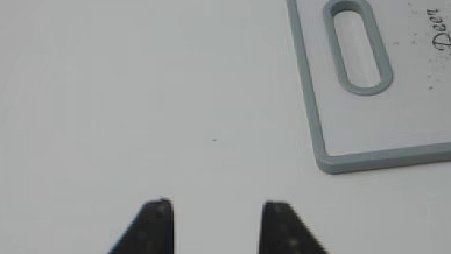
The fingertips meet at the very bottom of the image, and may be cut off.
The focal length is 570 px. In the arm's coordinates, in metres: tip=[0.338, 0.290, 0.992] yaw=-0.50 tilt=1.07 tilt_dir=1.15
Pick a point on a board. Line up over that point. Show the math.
Board: at (427, 84)
Spot straight below the gripper: below the picture
Offset right in the picture: about 0.127 m
Offset up in the picture: about 0.226 m
Picture right, in the arm's axes = (cos(yaw), sin(yaw)) = (cos(-0.50), sin(-0.50)) = (0.878, -0.479)
Picture up, in the arm's axes = (-sin(yaw), cos(yaw)) = (0.479, 0.878)
Move = offset right * picture right + offset up * picture up = 0.127 * (0.878, -0.479) + 0.226 * (0.479, 0.878) = (0.220, 0.138) m
New position = tip + move = (0.338, 0.290) + (0.220, 0.138) = (0.558, 0.428) m
Distance to move = sqrt(0.220^2 + 0.138^2) = 0.260 m
Lined up already (within 0.02 m)? 0.260 >= 0.02, so no
